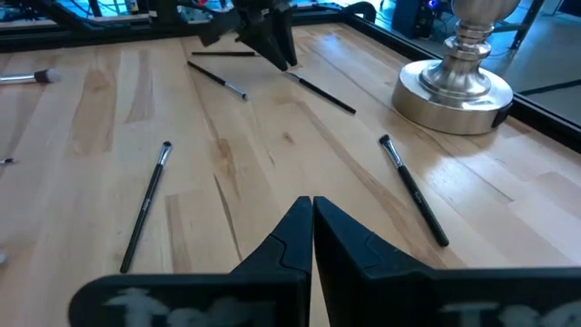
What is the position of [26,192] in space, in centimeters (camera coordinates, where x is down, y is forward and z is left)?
(2.7, 24.5, 21.9)

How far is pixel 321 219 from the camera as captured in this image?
0.09 metres

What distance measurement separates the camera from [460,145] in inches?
12.25

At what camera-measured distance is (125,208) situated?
0.23 metres

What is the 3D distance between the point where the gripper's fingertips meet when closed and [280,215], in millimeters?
128

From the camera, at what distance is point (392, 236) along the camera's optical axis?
0.726 feet

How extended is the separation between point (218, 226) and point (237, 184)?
4.5 cm

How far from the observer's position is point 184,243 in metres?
0.21

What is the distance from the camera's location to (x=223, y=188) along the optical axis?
10.03 inches

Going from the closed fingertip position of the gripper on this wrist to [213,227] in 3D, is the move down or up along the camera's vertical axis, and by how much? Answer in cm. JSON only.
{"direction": "down", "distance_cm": 3.2}

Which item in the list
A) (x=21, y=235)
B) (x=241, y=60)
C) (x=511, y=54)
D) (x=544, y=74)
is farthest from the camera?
(x=511, y=54)

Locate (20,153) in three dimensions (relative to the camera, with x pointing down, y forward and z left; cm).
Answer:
(-0.7, 28.3, 25.9)

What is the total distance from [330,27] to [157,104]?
41.4 cm

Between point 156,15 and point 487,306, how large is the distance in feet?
2.06

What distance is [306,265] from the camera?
0.06m

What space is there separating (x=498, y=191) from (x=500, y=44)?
3.58m

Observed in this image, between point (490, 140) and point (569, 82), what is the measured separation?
2.94 meters

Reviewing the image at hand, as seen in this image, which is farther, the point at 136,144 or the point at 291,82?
the point at 291,82

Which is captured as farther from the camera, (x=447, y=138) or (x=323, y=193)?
(x=447, y=138)

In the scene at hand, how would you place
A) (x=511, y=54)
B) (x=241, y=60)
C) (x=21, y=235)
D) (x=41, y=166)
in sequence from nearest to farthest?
1. (x=21, y=235)
2. (x=41, y=166)
3. (x=241, y=60)
4. (x=511, y=54)

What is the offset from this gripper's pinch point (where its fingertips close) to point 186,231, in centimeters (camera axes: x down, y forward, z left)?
(3.4, 11.1, 8.7)

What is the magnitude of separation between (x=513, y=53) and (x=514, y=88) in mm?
884

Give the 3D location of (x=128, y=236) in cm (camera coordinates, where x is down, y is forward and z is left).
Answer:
(5.6, 21.5, 11.7)

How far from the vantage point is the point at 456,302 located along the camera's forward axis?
0.115 feet

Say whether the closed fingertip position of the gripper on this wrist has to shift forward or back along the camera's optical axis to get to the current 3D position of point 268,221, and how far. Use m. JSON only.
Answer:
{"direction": "forward", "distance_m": 0.120}

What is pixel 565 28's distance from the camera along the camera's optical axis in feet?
11.20
